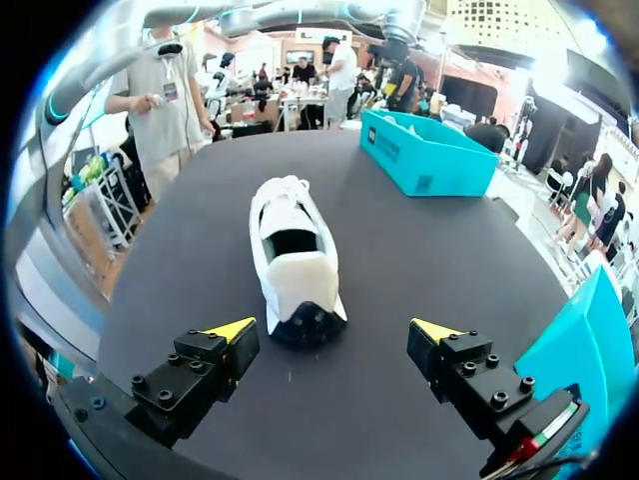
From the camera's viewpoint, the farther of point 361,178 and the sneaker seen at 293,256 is point 361,178.
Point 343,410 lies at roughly 16.9 cm from the camera.
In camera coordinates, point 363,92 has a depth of 284.6 cm.
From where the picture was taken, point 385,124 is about 48.7 cm away.
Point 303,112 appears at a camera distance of 236.8 cm.
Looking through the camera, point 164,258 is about 28.9 cm away.
